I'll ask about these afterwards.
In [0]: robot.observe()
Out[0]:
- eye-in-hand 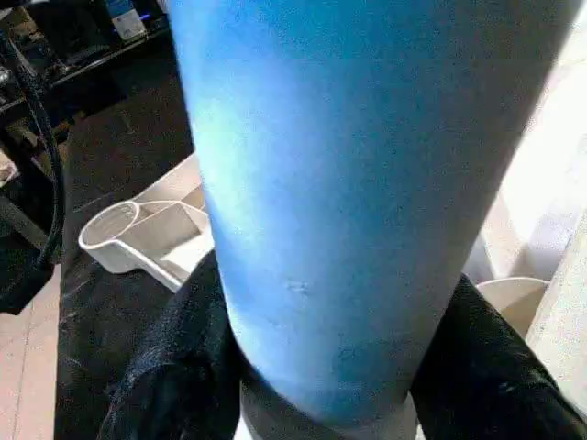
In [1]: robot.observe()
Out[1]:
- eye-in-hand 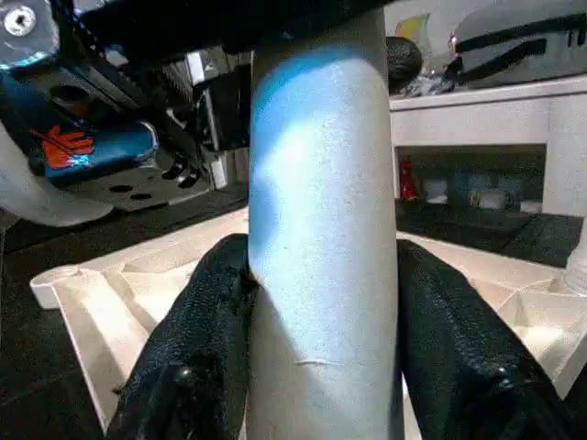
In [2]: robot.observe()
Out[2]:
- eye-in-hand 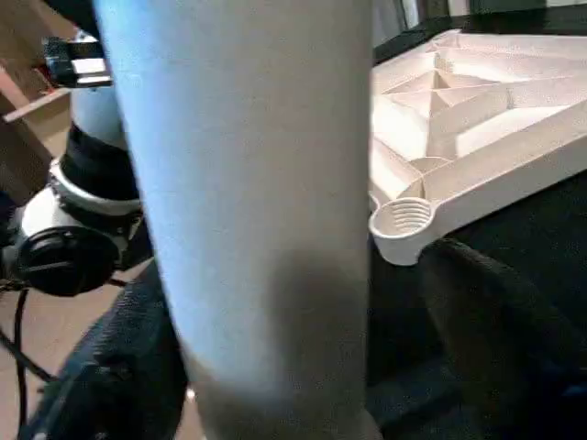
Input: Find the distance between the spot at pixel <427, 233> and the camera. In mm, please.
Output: 307
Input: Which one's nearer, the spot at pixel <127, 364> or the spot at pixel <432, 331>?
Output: spot at pixel <127, 364>
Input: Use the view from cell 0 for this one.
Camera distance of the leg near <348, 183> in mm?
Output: 43
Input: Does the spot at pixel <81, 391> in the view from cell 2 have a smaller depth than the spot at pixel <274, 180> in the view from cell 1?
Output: Yep
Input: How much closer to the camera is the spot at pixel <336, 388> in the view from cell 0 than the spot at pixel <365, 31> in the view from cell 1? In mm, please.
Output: 27
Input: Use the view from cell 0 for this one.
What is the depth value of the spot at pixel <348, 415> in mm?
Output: 75
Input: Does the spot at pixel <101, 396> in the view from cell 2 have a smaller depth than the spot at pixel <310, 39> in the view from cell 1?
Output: Yep
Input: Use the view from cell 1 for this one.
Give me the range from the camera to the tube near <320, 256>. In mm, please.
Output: 84
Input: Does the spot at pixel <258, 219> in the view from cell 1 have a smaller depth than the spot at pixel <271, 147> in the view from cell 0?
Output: Nope
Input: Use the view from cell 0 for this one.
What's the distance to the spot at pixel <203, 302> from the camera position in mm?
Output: 76
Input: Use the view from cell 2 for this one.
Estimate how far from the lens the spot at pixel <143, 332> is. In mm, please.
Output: 67
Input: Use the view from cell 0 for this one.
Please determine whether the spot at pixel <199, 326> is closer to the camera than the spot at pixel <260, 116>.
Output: Nope
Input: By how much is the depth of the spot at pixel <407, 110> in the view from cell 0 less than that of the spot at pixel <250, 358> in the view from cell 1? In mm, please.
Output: 50
